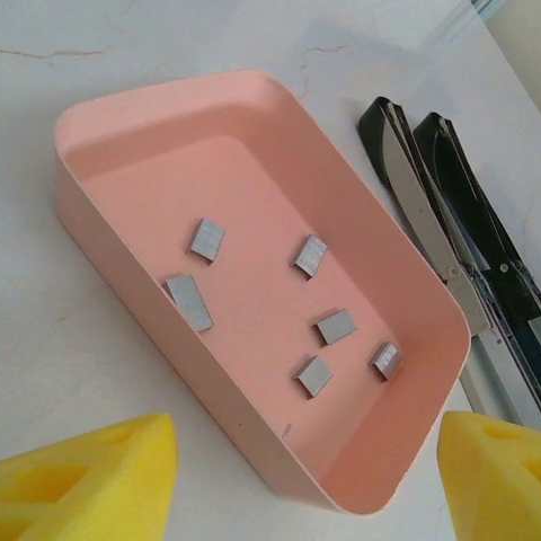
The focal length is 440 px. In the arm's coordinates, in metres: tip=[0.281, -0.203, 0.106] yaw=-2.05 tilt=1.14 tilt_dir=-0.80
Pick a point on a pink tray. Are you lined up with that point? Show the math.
Pink tray: at (108, 237)
Where the gripper would land, going straight down: (163, 486)
Offset right in the image ≈ -0.044 m
Offset up in the image ≈ 0.067 m
Image right, in the arm's axes = (cos(yaw), sin(yaw)) = (cos(-2.05), sin(-2.05)) = (-0.461, -0.887)
Image up, in the arm's axes = (-sin(yaw), cos(yaw)) = (0.887, -0.461)
Move = offset right * image right + offset up * image up = -0.044 * (-0.461, -0.887) + 0.067 * (0.887, -0.461) = (0.080, 0.008) m
New position = tip + move = (0.281, -0.203) + (0.080, 0.008) = (0.361, -0.195) m
Length of the move = sqrt(0.080^2 + 0.008^2) = 0.080 m
Lined up (within 0.02 m)? 0.080 >= 0.02, so no
